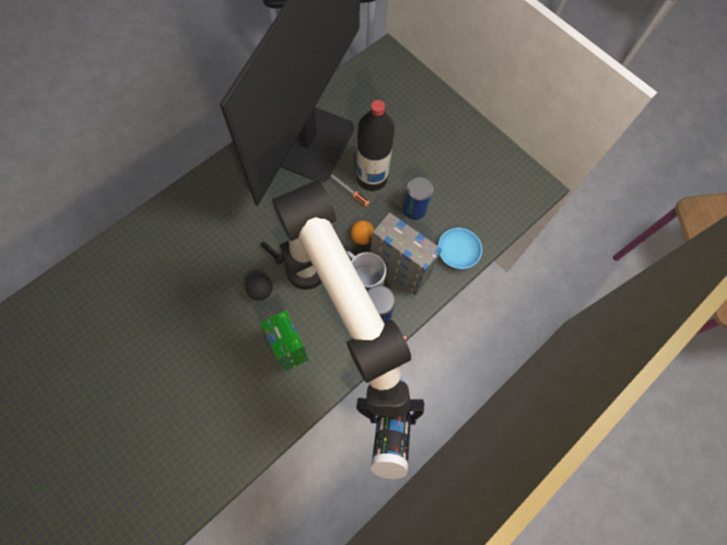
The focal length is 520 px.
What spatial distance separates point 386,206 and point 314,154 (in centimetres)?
25.5

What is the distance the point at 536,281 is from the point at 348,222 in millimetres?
991

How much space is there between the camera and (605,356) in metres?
0.945

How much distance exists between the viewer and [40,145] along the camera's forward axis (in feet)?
7.253

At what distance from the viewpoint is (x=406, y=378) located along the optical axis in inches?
75.42

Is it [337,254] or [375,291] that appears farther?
[375,291]

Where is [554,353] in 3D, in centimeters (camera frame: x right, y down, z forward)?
(55.2, 23.6, 151.1)

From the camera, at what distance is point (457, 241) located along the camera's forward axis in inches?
54.86

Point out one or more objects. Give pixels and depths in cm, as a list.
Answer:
- screwdriver [355, 193]: 141.7 cm
- can [417, 198]: 130.4 cm
- ball [259, 286]: 127.0 cm
- monitor [292, 93]: 117.3 cm

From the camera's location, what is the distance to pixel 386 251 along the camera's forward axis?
4.034 feet

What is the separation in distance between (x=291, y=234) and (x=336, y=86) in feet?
2.809

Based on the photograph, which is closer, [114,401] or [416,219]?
[114,401]

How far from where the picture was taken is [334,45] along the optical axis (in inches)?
51.41

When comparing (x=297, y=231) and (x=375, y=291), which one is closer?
(x=297, y=231)

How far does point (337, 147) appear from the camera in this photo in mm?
1477

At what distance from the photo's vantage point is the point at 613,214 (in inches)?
85.65

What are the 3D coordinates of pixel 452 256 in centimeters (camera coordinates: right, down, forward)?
(23.6, -4.3, 137.8)

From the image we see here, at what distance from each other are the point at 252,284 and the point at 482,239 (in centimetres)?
61.4
